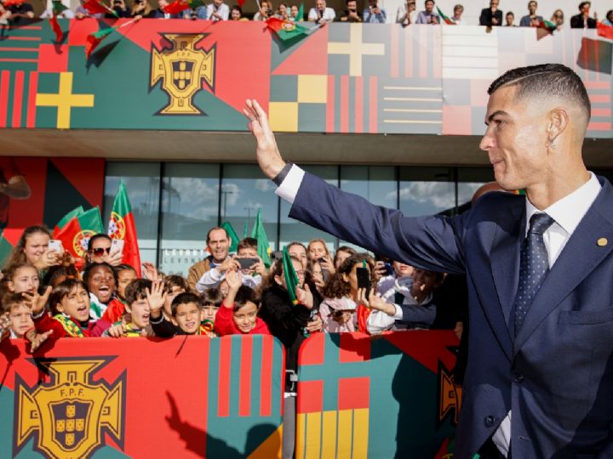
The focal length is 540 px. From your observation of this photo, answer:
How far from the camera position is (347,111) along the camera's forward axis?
34.6 feet

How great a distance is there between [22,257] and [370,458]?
193 inches

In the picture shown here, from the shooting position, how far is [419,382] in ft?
13.8

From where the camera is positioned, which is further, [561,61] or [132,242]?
[561,61]

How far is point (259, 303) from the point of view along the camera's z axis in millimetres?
4967

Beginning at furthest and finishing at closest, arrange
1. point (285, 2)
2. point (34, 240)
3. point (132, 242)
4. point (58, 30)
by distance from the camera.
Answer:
point (285, 2)
point (58, 30)
point (132, 242)
point (34, 240)

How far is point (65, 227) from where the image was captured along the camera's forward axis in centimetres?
842

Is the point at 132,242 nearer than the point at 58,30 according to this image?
Yes

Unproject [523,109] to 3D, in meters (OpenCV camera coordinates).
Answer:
(0.68, -0.38, 1.69)

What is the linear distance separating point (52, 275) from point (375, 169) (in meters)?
9.54

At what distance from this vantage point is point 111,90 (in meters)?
10.5

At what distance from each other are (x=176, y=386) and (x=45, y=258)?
140 inches

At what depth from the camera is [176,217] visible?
13.8m

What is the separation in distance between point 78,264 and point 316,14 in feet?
23.0

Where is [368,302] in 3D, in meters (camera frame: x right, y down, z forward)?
(0.48, 0.56, 4.14)

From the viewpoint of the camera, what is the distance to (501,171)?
175cm

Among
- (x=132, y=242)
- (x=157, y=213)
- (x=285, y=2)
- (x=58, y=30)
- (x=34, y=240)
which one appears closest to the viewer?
(x=34, y=240)

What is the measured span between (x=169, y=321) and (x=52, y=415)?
101 cm

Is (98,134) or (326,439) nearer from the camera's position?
(326,439)

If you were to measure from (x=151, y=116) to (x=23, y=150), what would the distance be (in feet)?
13.2

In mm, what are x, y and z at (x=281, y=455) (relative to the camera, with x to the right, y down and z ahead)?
(-190, 1719, 4089)

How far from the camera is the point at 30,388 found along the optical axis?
12.5 feet

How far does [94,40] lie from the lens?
1039cm
